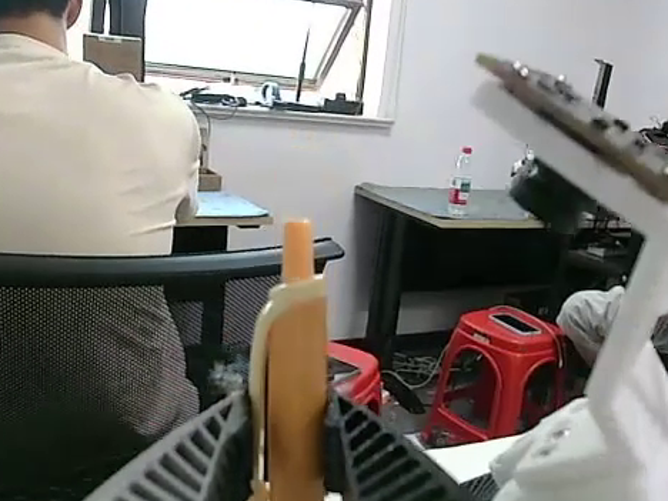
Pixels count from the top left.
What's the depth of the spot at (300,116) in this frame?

243 centimetres

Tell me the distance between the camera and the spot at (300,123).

244 centimetres

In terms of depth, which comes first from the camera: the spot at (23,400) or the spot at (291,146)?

the spot at (23,400)

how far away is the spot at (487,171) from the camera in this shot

277 centimetres

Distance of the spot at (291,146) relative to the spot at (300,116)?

11 centimetres

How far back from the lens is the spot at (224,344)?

71 centimetres

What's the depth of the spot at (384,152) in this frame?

259 centimetres

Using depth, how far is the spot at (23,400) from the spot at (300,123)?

193 centimetres

